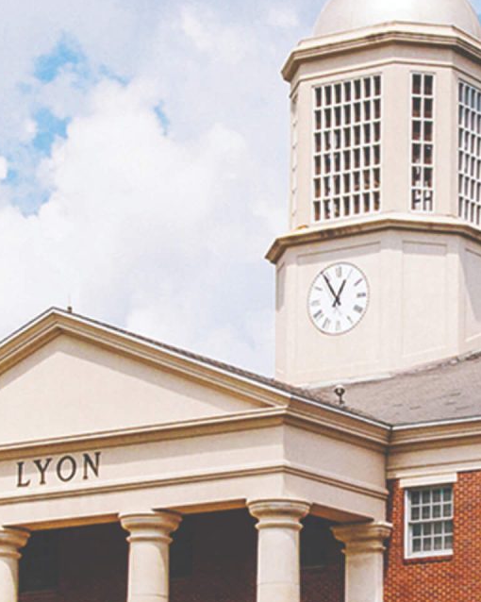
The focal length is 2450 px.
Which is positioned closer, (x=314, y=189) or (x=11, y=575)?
(x=11, y=575)

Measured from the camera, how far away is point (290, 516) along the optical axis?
1972 inches

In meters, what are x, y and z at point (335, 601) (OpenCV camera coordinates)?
(2.07, 6.52, 53.14)

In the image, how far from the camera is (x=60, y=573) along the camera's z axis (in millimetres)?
57604

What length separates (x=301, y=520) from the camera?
51.1 m

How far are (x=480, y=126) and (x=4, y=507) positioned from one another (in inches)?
758

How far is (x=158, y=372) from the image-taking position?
52488 millimetres

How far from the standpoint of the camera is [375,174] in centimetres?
6489

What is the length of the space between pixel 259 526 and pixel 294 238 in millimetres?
16243

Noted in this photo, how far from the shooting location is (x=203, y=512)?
53609 mm

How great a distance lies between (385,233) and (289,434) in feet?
48.2

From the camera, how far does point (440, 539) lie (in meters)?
52.1

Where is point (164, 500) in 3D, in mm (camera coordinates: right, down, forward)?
(-1597, 4203, 51628)

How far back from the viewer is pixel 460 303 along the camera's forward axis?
6357cm

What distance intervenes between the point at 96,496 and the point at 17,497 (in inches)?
85.4

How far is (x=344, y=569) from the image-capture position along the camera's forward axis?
5313cm

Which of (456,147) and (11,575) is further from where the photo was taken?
(456,147)

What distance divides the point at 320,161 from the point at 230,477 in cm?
1665

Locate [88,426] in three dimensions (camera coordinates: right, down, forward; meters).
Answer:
(-3.31, 2.73, 53.19)

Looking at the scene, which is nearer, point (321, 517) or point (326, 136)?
point (321, 517)

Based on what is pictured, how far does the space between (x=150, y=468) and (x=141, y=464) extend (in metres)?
0.27
